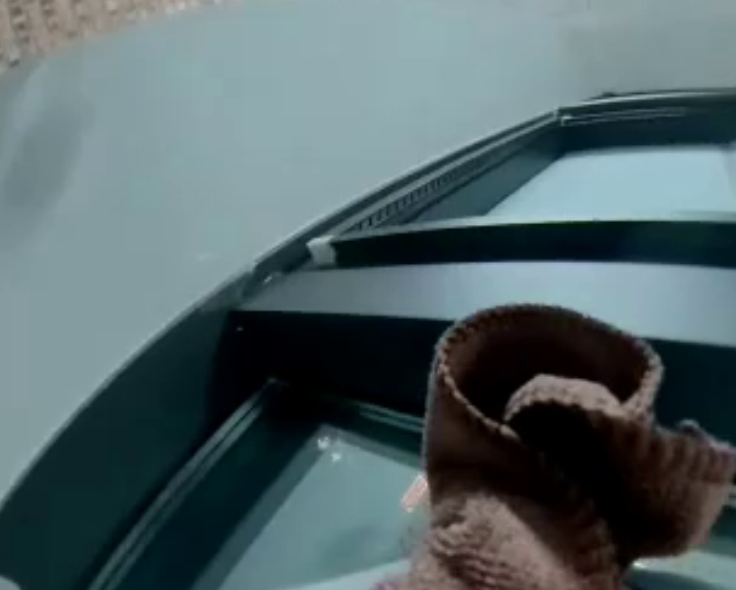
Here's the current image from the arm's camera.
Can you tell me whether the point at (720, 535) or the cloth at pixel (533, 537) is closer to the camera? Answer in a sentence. Between the point at (720, 535) and the cloth at pixel (533, 537), the one that comes first in depth is the cloth at pixel (533, 537).
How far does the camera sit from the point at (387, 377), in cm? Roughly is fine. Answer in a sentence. In this image, the depth of the point at (387, 377) is roughly 25 centimeters.
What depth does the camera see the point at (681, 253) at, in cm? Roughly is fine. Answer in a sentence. In camera coordinates, the point at (681, 253) has a depth of 15 centimeters.
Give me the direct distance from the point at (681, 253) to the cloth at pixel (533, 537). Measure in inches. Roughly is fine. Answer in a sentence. The estimated distance from the cloth at pixel (533, 537) to the point at (681, 253) is 7 inches.
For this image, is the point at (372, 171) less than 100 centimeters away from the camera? yes
